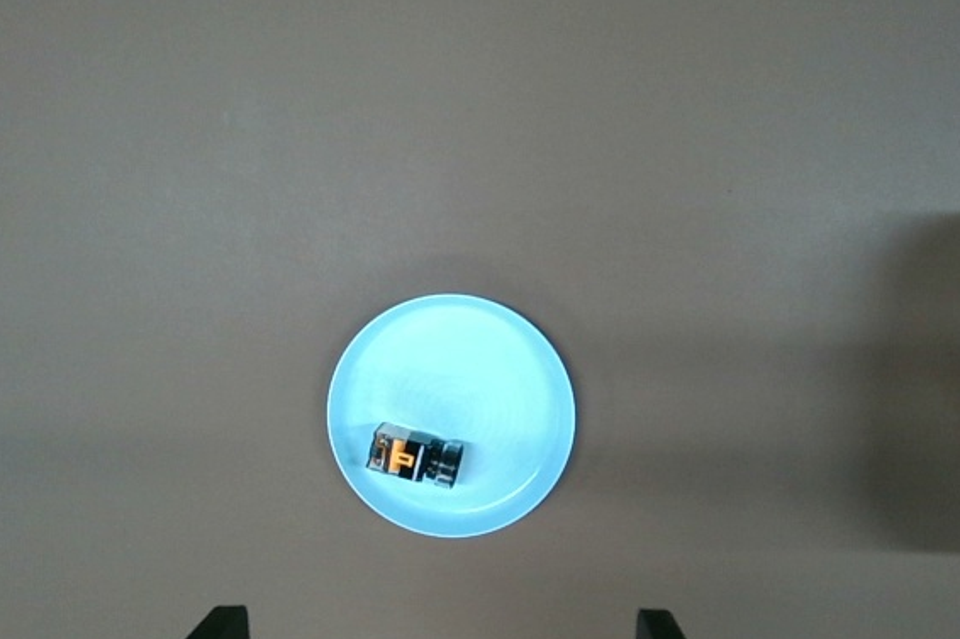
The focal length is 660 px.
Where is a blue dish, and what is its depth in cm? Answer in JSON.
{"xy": [450, 365], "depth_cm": 49.7}
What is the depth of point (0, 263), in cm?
50.2
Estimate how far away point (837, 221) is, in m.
0.467
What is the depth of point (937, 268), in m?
0.469
